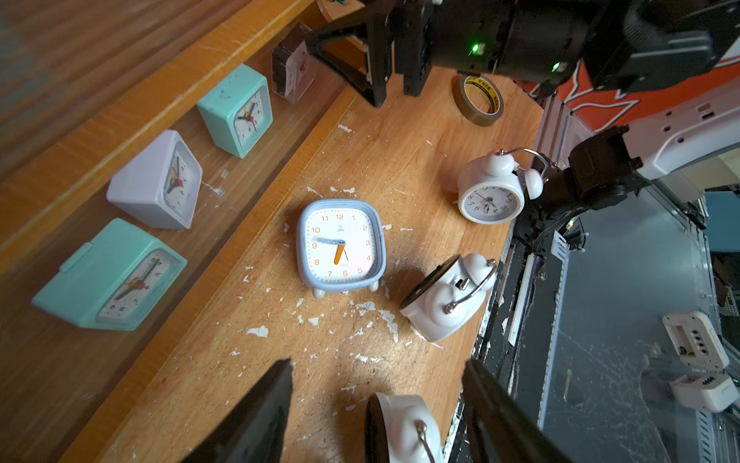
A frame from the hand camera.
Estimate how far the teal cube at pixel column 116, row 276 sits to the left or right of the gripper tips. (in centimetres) Left: 16.1cm.
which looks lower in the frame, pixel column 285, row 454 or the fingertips Pixel column 285, row 454.
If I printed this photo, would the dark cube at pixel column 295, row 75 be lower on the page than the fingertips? No.
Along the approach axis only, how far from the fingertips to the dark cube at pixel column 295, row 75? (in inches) 10.7in.
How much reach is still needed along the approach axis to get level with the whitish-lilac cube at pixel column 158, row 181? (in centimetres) 11.5cm.
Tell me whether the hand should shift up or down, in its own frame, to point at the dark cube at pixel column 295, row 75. Up.
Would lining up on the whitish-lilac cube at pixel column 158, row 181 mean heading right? No.
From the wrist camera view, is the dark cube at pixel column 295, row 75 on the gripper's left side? Yes.
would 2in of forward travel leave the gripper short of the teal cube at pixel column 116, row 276 Yes.
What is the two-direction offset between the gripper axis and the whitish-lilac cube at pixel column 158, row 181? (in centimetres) Left: 15.3cm / up: 3.0cm.
